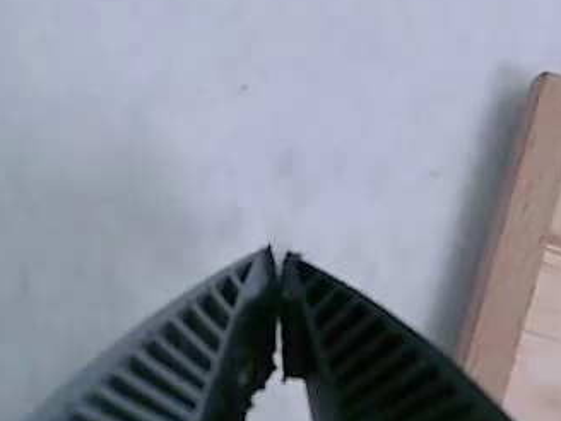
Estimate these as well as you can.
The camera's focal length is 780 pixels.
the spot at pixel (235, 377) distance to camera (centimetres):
10.4
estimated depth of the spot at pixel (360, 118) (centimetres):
16.7
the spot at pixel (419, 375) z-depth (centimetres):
9.8
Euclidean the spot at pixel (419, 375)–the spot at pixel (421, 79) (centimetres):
8.6
